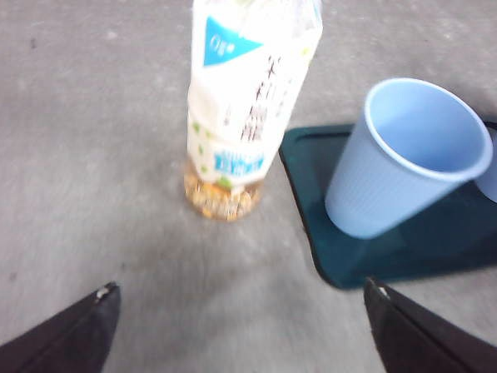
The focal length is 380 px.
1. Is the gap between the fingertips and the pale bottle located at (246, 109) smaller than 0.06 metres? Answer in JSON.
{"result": false}
